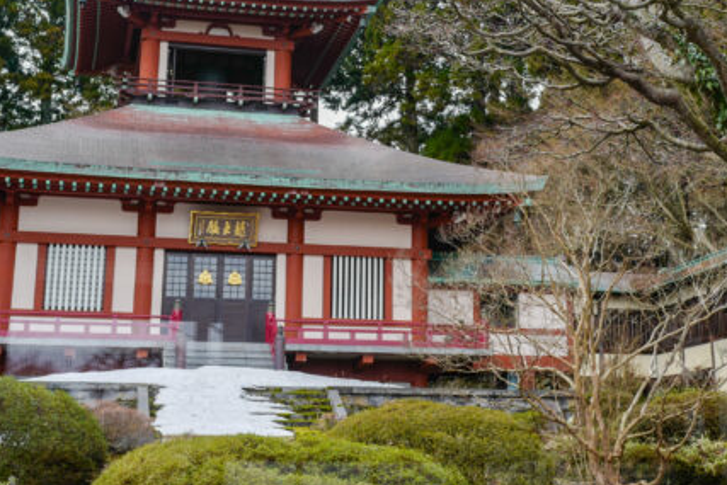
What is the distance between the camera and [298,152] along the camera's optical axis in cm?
1935

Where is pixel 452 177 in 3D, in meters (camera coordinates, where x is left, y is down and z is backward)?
(-1.43, -1.05, -17.75)

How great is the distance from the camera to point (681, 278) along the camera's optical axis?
46.8 ft

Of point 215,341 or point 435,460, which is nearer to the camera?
point 435,460

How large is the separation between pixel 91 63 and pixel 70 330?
362 inches

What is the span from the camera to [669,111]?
7622 mm

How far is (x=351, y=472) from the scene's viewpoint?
8.25 metres

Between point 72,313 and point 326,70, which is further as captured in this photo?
point 326,70

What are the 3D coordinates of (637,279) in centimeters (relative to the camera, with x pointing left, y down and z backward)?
(-373, 50, -1501)

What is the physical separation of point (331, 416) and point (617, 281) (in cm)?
376

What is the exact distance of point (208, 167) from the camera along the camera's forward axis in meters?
17.7

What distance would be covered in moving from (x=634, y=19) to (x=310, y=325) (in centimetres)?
1086

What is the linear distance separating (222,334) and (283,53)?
6.18 metres

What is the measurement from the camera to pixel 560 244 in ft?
42.1

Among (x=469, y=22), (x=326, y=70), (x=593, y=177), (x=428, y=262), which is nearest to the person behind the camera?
(x=469, y=22)

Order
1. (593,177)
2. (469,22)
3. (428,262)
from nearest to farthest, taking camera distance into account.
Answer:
1. (469,22)
2. (593,177)
3. (428,262)

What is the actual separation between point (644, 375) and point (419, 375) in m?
5.82

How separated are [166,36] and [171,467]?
14180mm

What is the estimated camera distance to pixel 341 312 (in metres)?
18.2

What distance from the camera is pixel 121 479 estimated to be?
8.18 m

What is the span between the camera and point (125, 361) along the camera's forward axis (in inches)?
657

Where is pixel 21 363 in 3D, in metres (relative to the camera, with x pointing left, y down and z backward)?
(4.84, 1.67, -16.37)

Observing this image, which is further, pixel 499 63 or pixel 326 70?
pixel 326 70
